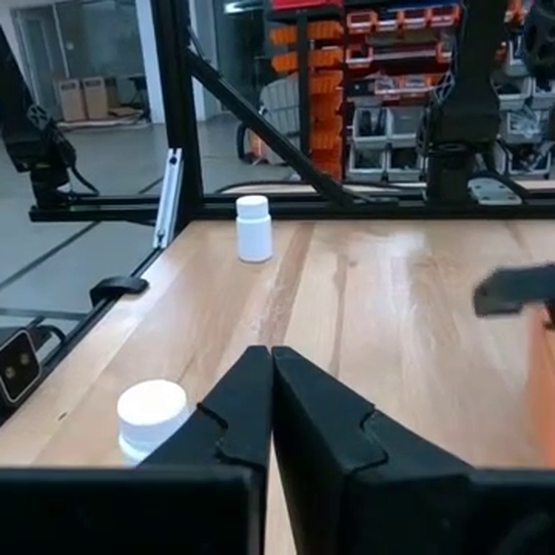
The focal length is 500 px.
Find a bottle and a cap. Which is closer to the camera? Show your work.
Bottle: pixel (255, 244), depth ≈ 57.2 cm
Cap: pixel (151, 406), depth ≈ 25.2 cm
Compare the depths: 25.2 < 57.2
Closer to the camera: cap
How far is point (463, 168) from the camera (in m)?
0.632
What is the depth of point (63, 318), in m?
2.209
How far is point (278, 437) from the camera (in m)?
0.090
